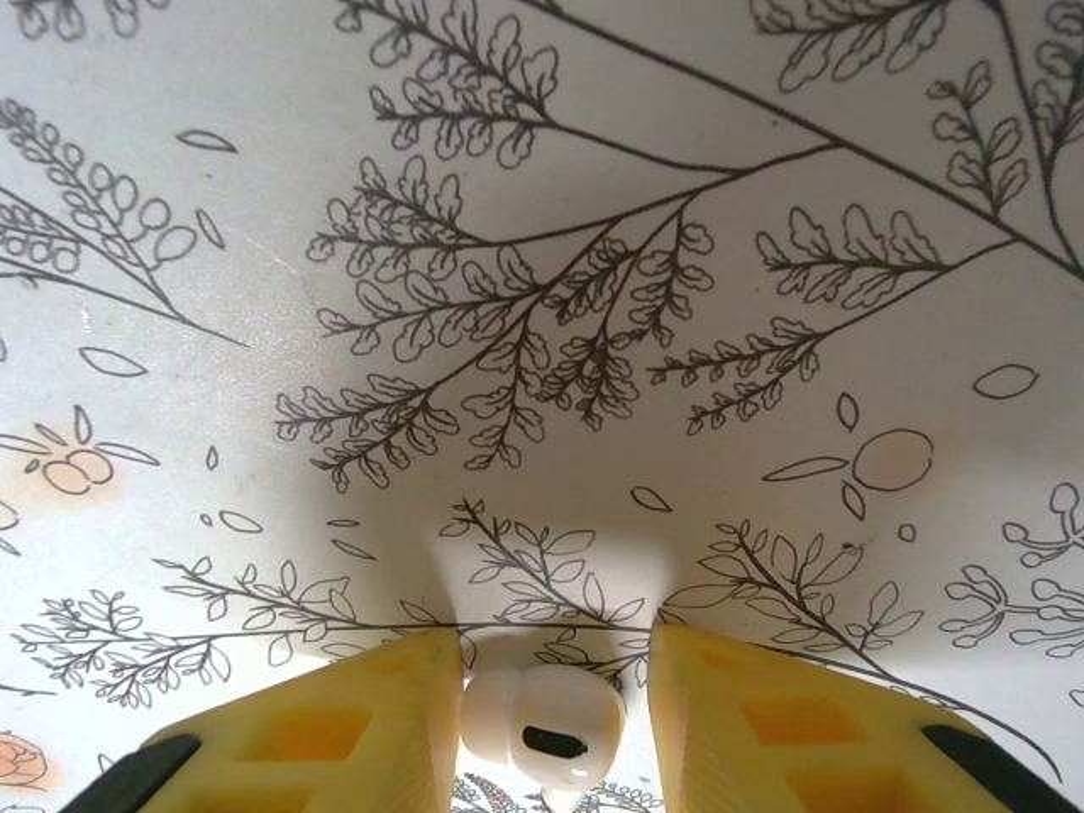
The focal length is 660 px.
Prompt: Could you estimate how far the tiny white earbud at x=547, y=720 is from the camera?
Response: The depth is 8.8 centimetres.

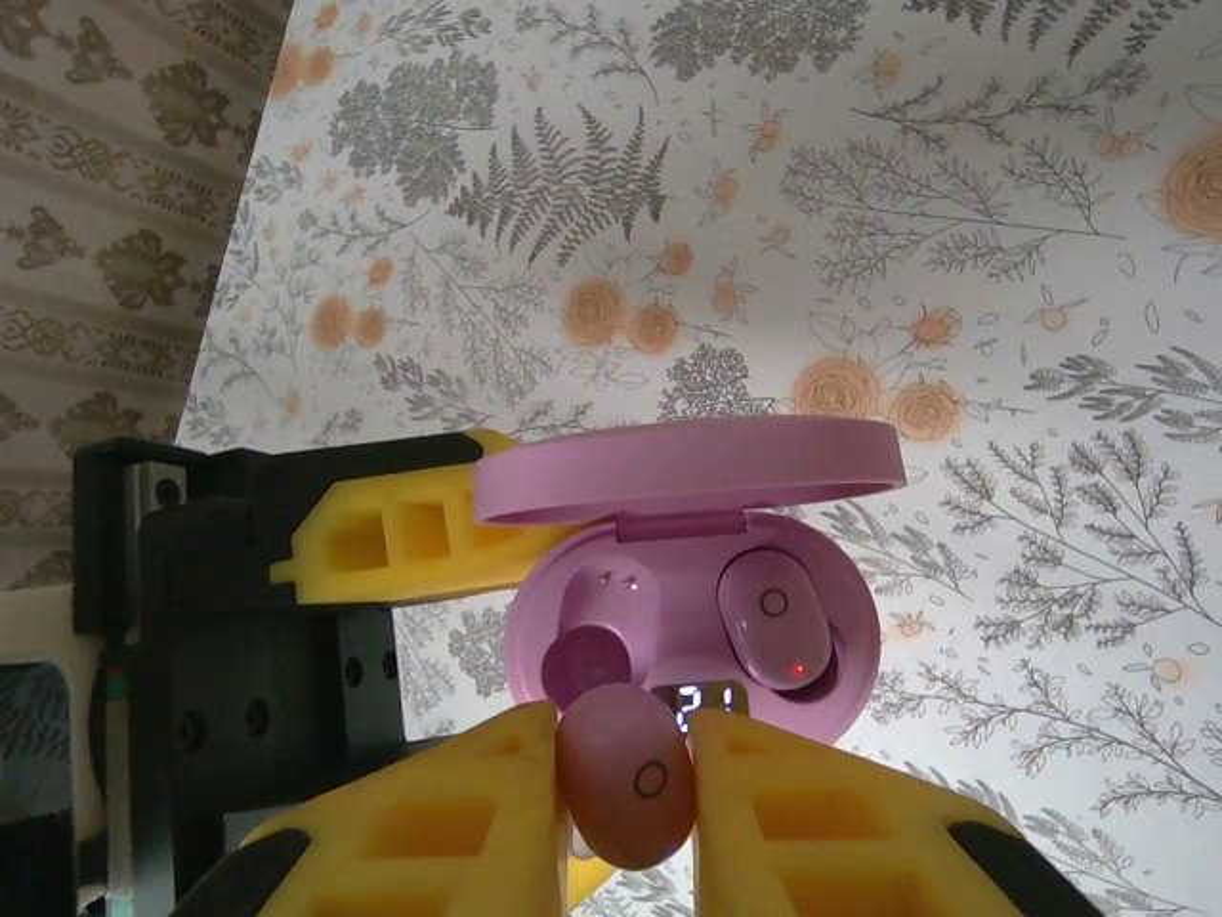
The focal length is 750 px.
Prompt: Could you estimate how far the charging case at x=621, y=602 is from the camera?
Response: The depth is 11.7 centimetres.

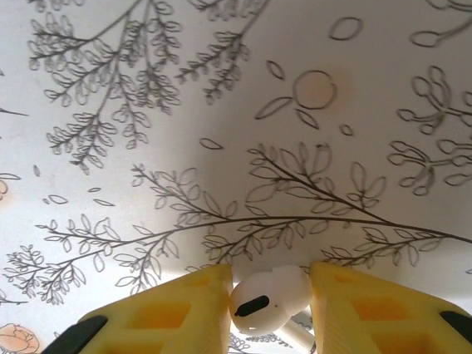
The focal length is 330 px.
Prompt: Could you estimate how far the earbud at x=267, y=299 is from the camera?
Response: The depth is 8.2 centimetres.

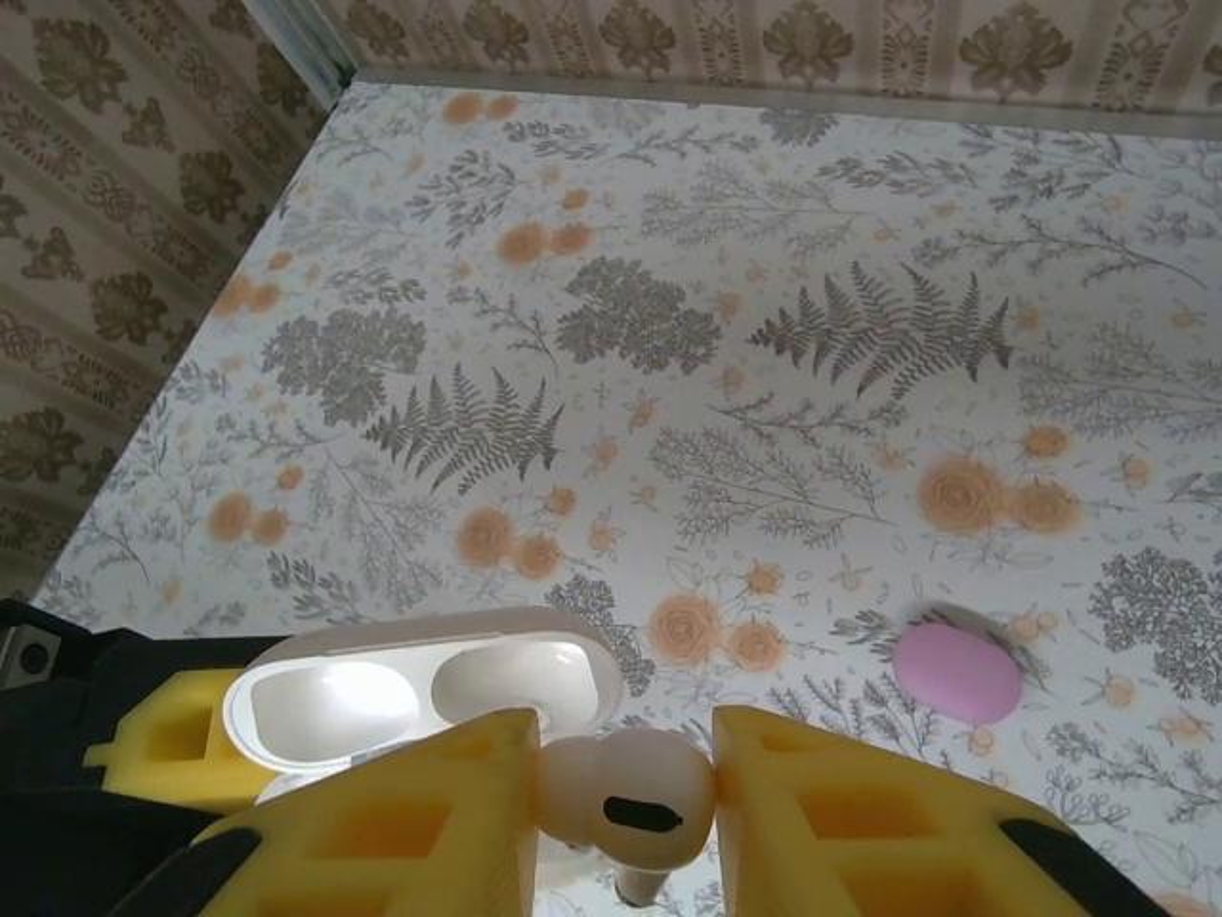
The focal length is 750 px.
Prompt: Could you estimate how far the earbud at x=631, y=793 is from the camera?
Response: The depth is 8.6 centimetres.

